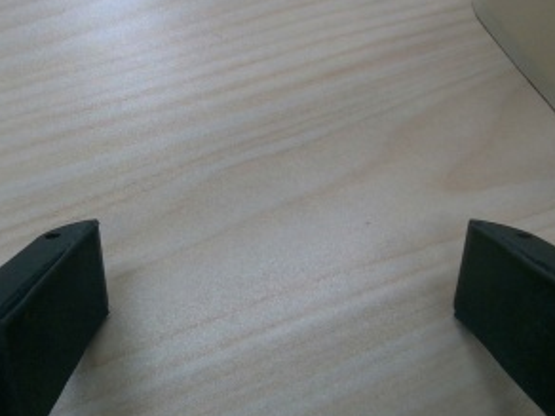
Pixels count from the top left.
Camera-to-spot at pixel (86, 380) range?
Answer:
10.7 cm
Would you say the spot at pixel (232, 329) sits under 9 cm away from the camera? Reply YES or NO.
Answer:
NO
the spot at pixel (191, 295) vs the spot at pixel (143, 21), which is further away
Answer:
the spot at pixel (143, 21)
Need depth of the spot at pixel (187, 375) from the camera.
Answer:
12.1 cm
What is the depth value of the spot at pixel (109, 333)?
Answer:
11.9 cm
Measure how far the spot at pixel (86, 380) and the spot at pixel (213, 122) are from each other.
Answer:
10.1 cm
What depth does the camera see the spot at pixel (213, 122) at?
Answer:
16.2 cm
